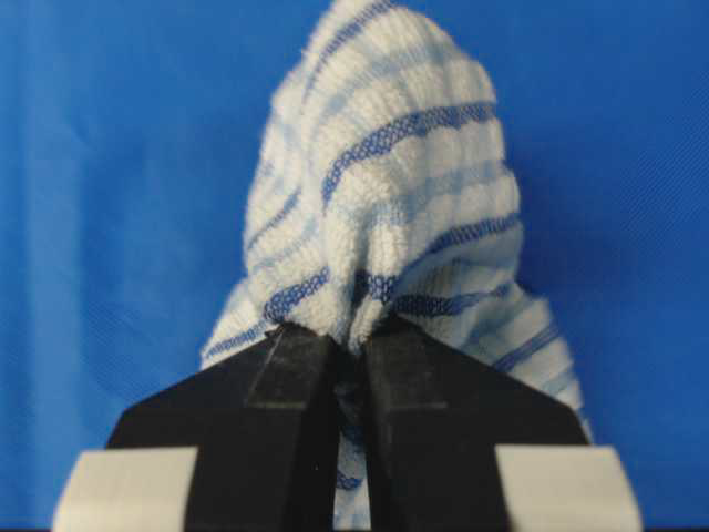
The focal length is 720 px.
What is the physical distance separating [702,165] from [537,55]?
0.245ft

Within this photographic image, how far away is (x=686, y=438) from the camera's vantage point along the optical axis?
0.840 ft

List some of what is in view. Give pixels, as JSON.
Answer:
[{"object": "towel", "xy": [388, 166]}]

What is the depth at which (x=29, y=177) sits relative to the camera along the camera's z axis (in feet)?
0.900

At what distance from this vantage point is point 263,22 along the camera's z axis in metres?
0.283

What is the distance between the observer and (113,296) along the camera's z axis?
267 millimetres

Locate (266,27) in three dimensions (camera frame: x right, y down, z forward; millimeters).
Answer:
(-33, -98, 283)

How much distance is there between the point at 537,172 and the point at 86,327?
6.99 inches

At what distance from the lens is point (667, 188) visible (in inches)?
10.58

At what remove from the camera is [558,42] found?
28.0 cm

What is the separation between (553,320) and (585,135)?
7.3cm

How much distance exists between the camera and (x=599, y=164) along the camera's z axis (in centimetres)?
27.1

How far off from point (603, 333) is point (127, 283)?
17.5cm

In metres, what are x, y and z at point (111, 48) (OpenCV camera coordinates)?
(-0.094, -0.089, 0.283)

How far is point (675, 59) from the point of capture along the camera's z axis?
27.8cm
